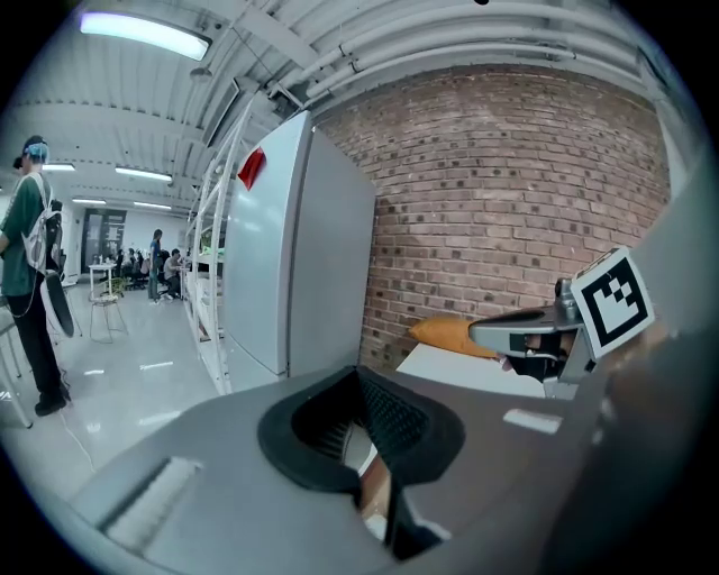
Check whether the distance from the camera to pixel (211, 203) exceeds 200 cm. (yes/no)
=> no
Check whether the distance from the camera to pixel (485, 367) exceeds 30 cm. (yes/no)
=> yes
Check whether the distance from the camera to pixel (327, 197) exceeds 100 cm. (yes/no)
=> no
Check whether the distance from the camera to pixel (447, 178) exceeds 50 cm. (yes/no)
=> yes
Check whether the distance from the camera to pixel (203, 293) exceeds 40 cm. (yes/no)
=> yes
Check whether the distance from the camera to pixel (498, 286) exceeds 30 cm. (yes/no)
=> yes
